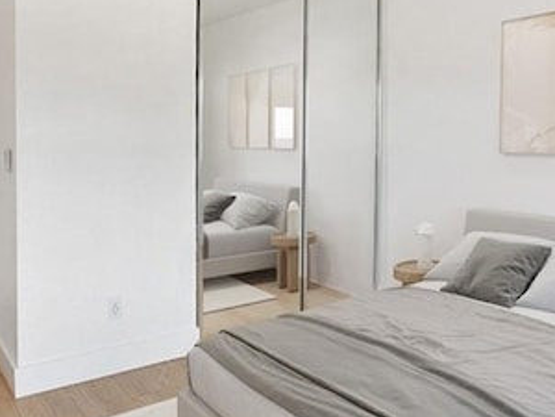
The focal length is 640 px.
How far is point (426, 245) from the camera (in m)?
4.191
